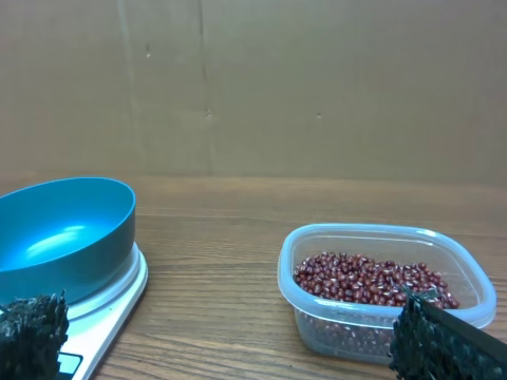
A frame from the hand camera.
Query: The white scale at 97,316 should sit in the middle of the final image. Adding canvas is not allowed, only trimming: which side, left or right?
Result: right
Query: To keep a napkin apart from the blue bowl at 41,243, which side of the photo, left or right, should it be placed on?
Result: right
Query: Counting pixel columns from the left edge, does the blue bowl at 41,243 come before the middle column?
Result: yes
